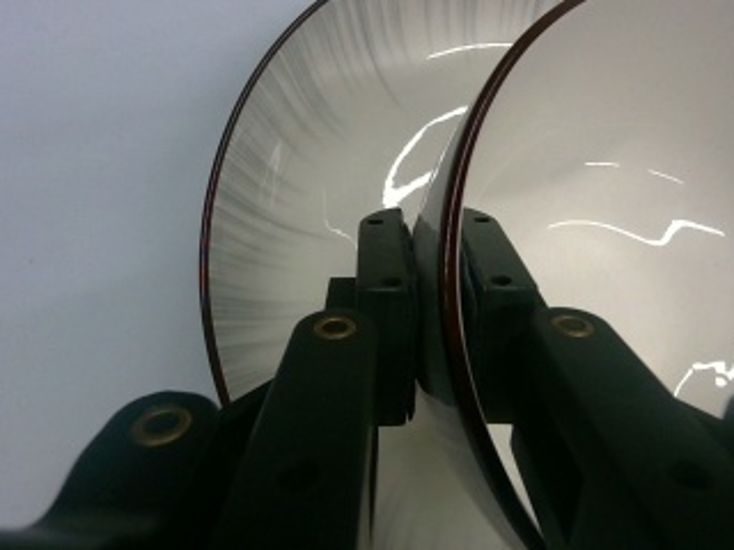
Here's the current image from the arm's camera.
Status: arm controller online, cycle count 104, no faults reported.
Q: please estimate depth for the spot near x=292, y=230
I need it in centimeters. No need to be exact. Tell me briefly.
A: About 12 cm.
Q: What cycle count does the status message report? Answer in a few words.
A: 104 cycles
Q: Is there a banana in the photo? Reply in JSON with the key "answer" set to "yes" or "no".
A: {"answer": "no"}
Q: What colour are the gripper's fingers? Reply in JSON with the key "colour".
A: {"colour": "black"}
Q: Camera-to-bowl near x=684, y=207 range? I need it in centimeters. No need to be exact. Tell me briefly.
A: Around 12 cm.
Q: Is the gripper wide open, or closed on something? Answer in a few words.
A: Closed on a dish's rim
